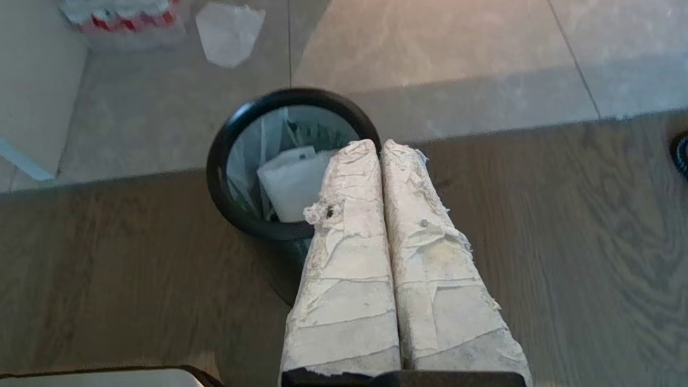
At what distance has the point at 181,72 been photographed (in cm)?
105.3

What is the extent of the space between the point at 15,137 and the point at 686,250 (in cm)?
121.5

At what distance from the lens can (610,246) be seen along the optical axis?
2.542 feet

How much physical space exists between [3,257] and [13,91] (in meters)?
0.323

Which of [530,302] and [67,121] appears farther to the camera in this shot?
[67,121]

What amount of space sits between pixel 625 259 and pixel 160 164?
34.99 inches

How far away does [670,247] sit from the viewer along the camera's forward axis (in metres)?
0.765

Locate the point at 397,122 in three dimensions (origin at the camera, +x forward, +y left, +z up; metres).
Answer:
(0.925, -0.109, 0.144)

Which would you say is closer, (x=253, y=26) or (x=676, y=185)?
(x=676, y=185)

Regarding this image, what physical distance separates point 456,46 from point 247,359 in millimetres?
769

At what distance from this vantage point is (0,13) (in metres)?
0.826

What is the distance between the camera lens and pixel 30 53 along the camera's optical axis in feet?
2.946

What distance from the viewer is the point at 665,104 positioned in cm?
88.7

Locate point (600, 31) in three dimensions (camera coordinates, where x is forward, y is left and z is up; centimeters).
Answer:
(98.5, -56.1, 35.5)

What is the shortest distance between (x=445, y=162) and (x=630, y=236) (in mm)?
338

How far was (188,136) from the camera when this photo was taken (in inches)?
37.96

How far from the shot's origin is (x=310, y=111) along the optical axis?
582mm

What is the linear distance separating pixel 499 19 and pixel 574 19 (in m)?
0.164

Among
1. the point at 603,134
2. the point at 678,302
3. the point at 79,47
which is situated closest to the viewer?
the point at 678,302

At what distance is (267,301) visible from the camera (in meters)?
0.788

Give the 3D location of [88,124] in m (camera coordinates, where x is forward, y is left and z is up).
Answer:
(1.010, 0.576, 0.154)

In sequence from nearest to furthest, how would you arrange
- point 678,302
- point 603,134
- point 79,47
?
point 678,302 < point 603,134 < point 79,47

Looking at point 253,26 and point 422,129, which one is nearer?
point 422,129
